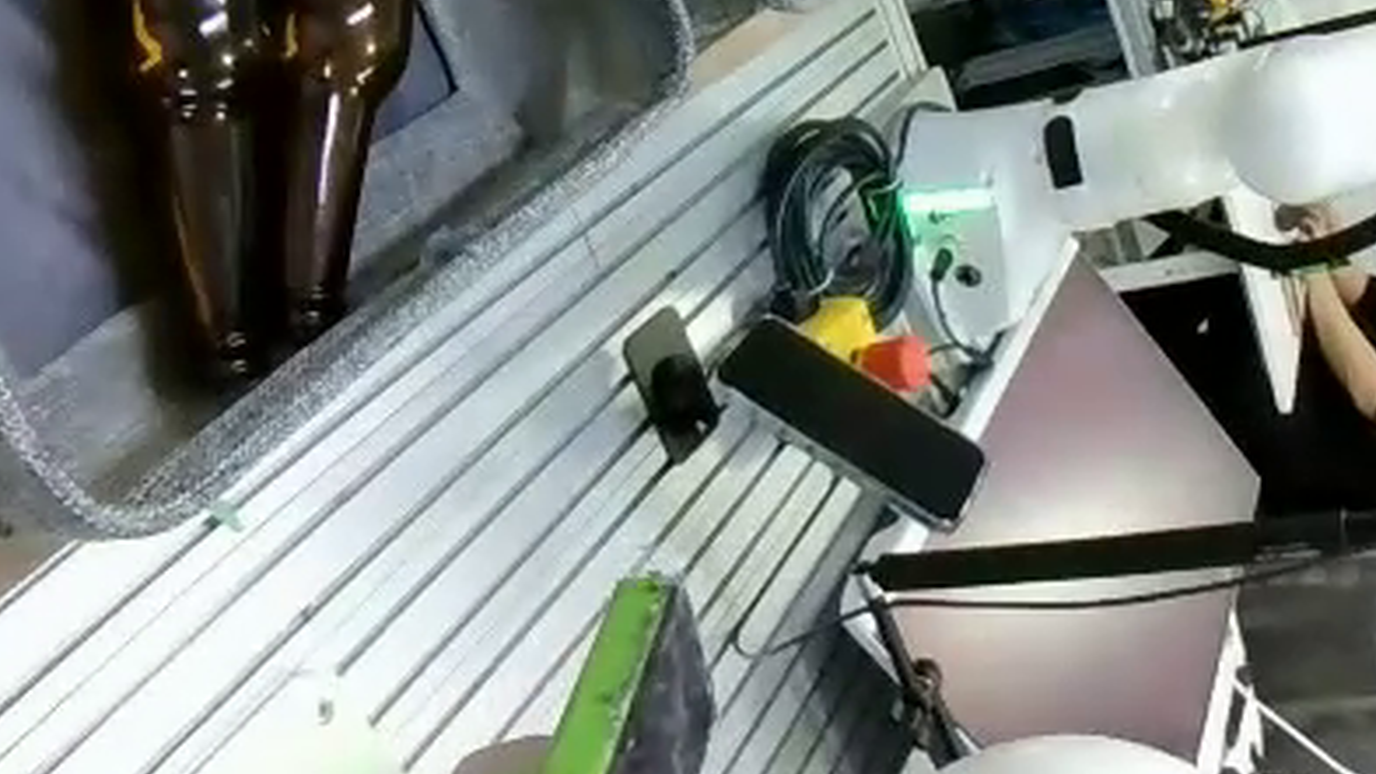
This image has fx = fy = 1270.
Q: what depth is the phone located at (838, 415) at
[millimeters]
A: 723
